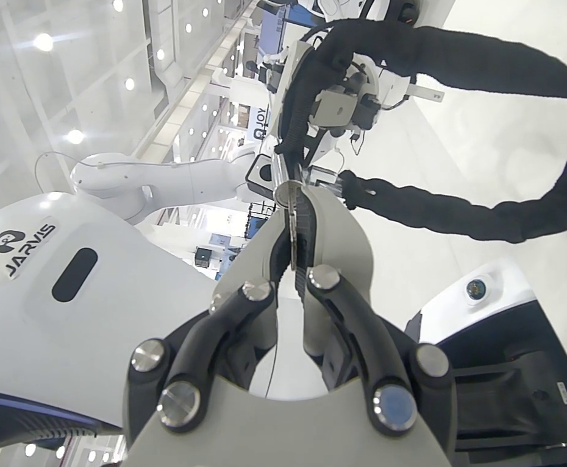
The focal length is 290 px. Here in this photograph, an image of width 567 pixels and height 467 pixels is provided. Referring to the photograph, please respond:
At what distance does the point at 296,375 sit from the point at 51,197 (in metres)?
0.429

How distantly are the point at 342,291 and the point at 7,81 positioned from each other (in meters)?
4.407

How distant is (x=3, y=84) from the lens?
2.799 meters

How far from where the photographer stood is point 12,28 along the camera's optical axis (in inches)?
105.54

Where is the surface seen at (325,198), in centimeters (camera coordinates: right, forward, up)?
(1.8, 11.2, 1.3)

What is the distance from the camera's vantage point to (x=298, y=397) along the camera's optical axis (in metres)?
0.399

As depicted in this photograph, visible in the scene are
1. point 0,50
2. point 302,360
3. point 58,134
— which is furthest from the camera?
point 58,134

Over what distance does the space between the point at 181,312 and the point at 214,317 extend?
14.48 inches

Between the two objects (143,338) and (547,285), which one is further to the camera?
(143,338)

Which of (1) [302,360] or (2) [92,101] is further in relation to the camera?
(2) [92,101]

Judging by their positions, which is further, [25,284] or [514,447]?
[514,447]

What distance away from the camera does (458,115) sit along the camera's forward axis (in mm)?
473

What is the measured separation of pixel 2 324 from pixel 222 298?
0.330 meters

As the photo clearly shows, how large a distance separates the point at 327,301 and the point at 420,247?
1610 millimetres

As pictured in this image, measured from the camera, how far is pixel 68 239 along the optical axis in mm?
358

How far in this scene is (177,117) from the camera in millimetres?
5748

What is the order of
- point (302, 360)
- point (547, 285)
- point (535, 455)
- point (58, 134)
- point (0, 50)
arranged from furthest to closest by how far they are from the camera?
point (58, 134), point (0, 50), point (535, 455), point (302, 360), point (547, 285)

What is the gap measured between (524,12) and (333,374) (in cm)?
53.6

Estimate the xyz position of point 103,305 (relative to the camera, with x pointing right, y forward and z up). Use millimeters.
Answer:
(-215, 356, -89)

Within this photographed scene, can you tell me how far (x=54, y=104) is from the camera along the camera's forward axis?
11.414 feet

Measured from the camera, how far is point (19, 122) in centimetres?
309.3

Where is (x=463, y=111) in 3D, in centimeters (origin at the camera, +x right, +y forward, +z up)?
(30.1, 45.9, 20.0)

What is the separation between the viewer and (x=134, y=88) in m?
4.758
